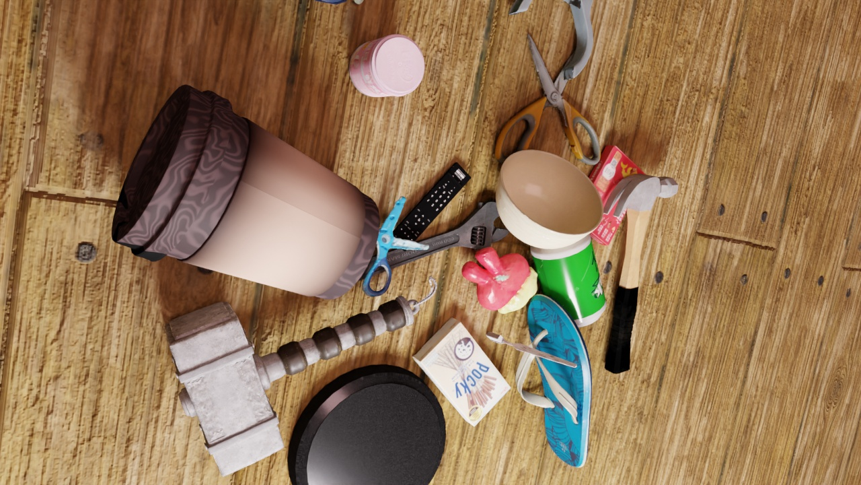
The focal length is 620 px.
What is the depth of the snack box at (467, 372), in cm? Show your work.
Opposite edges: (432, 336), (493, 407)
Actual size across the view ≈ 13.5 cm
Size in pixels = √((493 − 432)² + (407 − 336)²) = 94 px
Depth = focal length × actual size / size in pixels = 620 × 13.5 / 94 = 89.0 cm
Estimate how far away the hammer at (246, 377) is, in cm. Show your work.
Opposite edges: (179, 392), (436, 289)
Actual size across the view ≈ 33.2 cm
Size in pixels = √((436 − 179)² + (392 − 289)²) = 277 px
Depth = focal length × actual size / size in pixels = 620 × 33.2 / 277 = 74.3 cm
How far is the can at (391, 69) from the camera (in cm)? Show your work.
Opposite edges: (349, 65), (425, 65)
Actual size across the view ≈ 8.9 cm
Size in pixels = 425 − 349 = 76 px
Depth = focal length × actual size / size in pixels = 620 × 8.9 / 76 = 72.6 cm
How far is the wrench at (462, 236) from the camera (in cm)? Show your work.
Opposite edges: (390, 267), (497, 210)
Actual size across the view ≈ 16.4 cm
Size in pixels = √((497 − 390)² + (267 − 210)²) = 121 px
Depth = focal length × actual size / size in pixels = 620 × 16.4 / 121 = 84.0 cm
